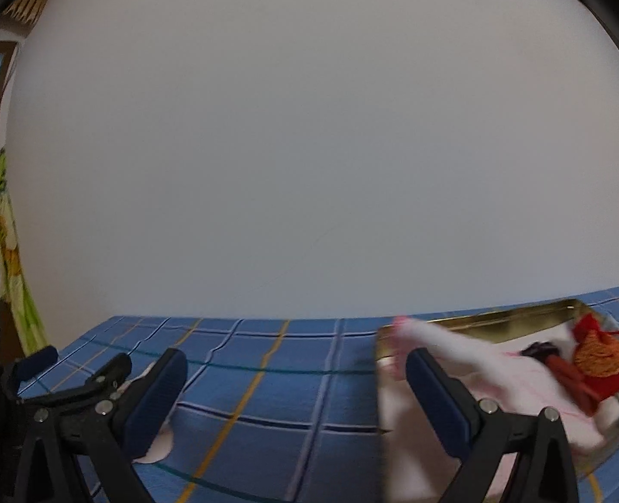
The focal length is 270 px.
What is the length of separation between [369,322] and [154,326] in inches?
15.26

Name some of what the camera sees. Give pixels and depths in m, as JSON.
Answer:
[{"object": "gold tin box", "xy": [475, 321], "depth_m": 0.266}, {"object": "pink toy", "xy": [159, 448], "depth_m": 0.163}]

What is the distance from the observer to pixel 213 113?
0.34 m

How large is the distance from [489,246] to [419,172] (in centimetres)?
14.7

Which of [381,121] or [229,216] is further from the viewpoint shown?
[229,216]

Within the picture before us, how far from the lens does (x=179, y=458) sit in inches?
6.25

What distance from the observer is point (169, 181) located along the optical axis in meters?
0.38

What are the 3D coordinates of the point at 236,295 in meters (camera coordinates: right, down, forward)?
(-0.118, 0.070, 0.411)

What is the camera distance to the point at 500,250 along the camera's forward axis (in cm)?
31.1

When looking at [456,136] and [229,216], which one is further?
[229,216]

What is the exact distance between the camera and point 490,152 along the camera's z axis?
279mm

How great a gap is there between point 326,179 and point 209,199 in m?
0.18

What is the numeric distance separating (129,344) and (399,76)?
0.59 meters

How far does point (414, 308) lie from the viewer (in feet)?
1.18

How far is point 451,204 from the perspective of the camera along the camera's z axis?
1.025 ft

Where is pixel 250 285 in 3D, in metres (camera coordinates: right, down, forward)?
(-0.091, 0.052, 0.401)

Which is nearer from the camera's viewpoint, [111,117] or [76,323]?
[111,117]

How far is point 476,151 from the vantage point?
28.4 cm
